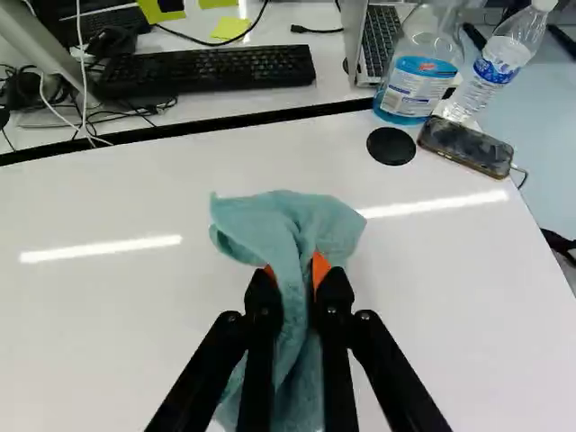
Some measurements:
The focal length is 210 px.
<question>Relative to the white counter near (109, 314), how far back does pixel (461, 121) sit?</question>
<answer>10.6 cm</answer>
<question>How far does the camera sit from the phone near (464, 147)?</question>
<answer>38.8 cm</answer>
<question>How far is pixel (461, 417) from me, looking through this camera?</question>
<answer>25.5 cm</answer>
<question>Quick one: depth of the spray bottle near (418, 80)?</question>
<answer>33.8 cm</answer>
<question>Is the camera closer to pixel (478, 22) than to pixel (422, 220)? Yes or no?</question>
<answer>No</answer>
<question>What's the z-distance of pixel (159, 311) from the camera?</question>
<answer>30.2 cm</answer>
